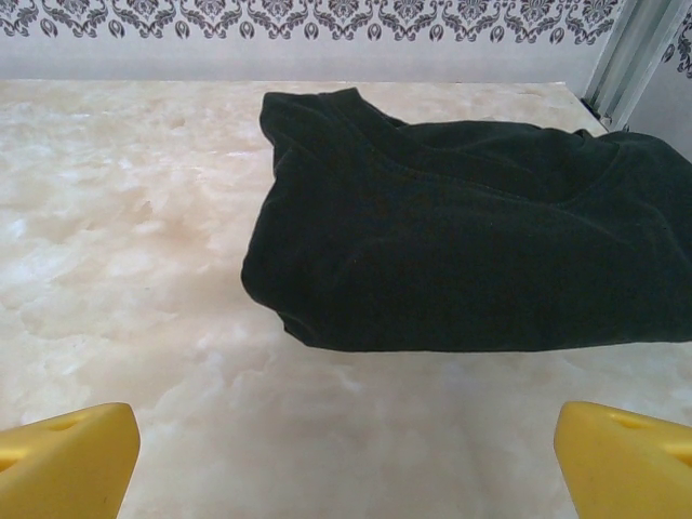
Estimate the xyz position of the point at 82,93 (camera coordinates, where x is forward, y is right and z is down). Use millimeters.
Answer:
(384, -241, -156)

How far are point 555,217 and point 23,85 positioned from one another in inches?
18.28

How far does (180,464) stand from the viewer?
0.556ft

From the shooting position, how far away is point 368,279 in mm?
182

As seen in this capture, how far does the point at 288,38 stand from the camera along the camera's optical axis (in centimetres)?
39.9

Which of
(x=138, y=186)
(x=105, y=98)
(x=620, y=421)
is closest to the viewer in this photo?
(x=620, y=421)

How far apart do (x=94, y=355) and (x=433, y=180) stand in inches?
7.33

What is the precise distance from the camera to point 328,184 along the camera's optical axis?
0.20 metres

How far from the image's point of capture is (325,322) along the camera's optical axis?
184mm

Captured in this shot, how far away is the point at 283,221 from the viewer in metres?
0.19

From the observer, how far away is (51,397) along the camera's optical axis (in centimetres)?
18.7

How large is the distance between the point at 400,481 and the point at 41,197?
0.28m

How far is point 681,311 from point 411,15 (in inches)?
13.28

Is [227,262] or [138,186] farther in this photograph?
[138,186]

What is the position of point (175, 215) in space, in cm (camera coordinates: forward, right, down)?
(27.2, -10.9, -3.1)

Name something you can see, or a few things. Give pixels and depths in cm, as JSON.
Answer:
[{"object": "black t-shirt", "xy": [465, 238], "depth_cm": 19.4}]

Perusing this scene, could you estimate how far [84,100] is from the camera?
37.5 cm

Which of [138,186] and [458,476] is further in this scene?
[138,186]
